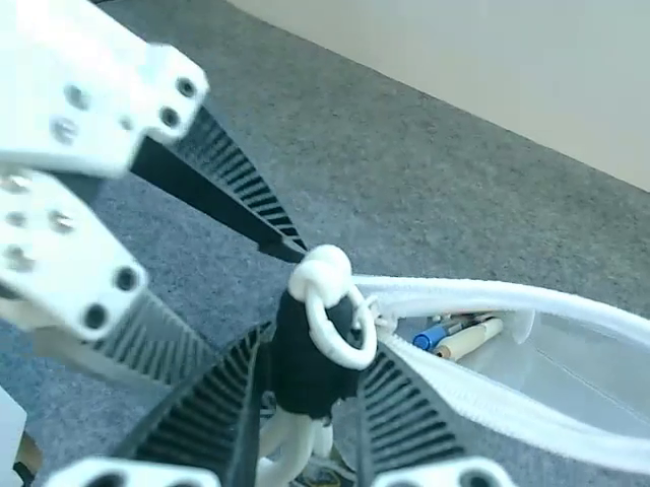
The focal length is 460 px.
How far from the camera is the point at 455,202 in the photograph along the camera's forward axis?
0.422 meters

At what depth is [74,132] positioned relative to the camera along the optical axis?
10.5 cm

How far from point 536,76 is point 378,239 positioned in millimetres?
258

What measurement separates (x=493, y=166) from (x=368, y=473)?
1.419 ft

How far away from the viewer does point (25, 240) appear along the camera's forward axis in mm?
98

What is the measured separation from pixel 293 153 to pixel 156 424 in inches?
15.11

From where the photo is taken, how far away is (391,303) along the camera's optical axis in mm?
132

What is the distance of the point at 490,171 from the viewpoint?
460 mm

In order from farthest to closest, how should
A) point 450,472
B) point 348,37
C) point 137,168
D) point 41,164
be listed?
point 348,37 → point 137,168 → point 41,164 → point 450,472

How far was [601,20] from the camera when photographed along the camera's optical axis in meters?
0.412

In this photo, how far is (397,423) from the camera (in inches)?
3.47

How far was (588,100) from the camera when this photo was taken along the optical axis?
45.5cm

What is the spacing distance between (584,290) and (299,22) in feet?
1.626

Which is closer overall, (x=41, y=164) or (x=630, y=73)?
(x=41, y=164)

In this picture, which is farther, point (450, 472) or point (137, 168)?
point (137, 168)

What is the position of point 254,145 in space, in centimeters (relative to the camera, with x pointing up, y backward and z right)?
(9.7, -44.9, -8.1)

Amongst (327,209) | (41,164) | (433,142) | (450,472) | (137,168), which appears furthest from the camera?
(433,142)

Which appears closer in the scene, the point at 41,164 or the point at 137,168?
the point at 41,164

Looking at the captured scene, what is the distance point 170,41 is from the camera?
577 mm

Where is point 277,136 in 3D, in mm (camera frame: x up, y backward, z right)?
(109, -463, -60)

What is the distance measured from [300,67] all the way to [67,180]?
499 mm

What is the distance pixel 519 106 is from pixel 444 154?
0.109 metres

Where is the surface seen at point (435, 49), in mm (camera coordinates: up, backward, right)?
(223, -525, 112)
